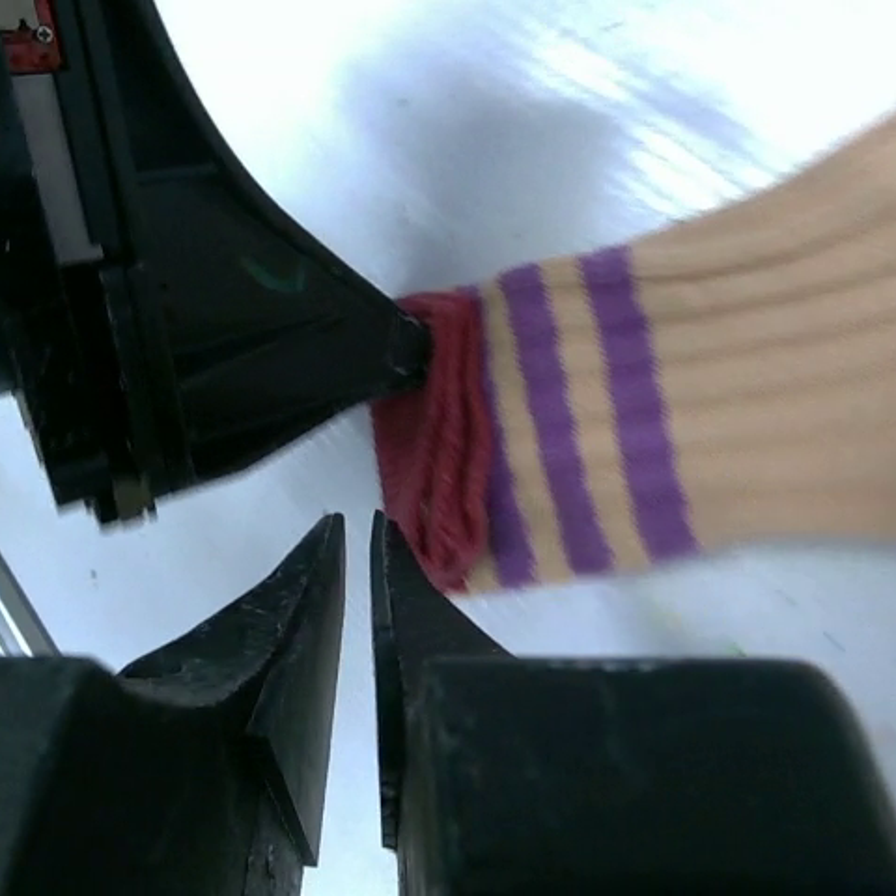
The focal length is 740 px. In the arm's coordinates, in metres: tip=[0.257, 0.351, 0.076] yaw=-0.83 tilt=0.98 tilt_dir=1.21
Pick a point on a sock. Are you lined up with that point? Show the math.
Sock: at (743, 374)
Spot straight below the gripper: (476, 507)
Gap right in the picture ≈ 0.062 m
Gap up in the picture ≈ 0.034 m
Picture right, in the arm's axes = (cos(yaw), sin(yaw)) = (cos(-0.83), sin(-0.83)) = (0.675, -0.738)
Picture up, in the arm's axes = (-sin(yaw), cos(yaw)) = (0.738, 0.675)
Move = gap right * picture right + gap up * picture up = 0.062 * (0.675, -0.738) + 0.034 * (0.738, 0.675) = (0.067, -0.023) m
Goal = tip + move = (0.257, 0.351) + (0.067, -0.023) = (0.324, 0.328) m
Length of the move = sqrt(0.067^2 + (-0.023)^2) = 0.071 m
Lined up (within 0.02 m)? 0.071 >= 0.02, so no
